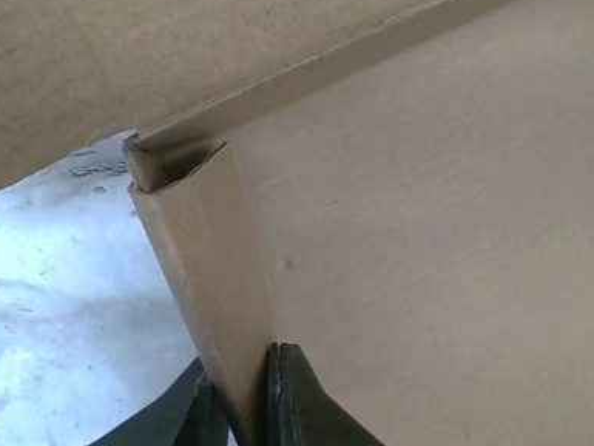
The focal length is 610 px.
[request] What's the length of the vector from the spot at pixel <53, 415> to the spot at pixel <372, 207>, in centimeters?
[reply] 10.5 cm.
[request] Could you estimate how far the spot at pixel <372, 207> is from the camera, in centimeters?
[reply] 16.6 cm.
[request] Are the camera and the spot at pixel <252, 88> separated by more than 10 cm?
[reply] Yes.
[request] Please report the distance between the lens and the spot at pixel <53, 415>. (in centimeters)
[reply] 16.1 cm.
